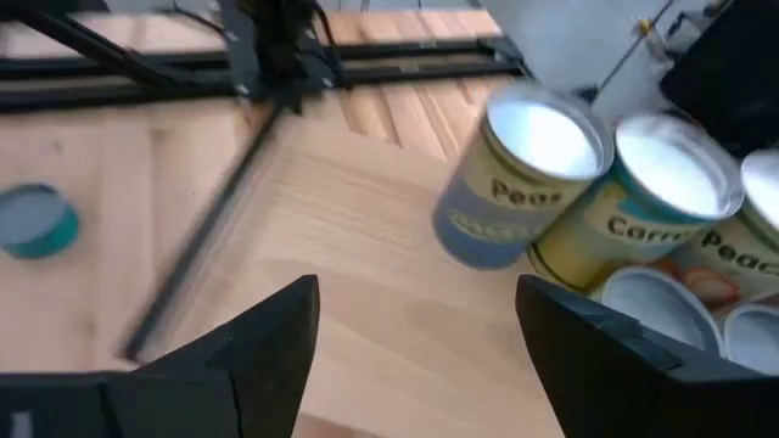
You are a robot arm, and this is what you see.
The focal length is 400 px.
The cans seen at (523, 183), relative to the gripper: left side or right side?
Right
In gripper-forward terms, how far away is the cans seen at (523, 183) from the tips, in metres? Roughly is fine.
0.09 metres
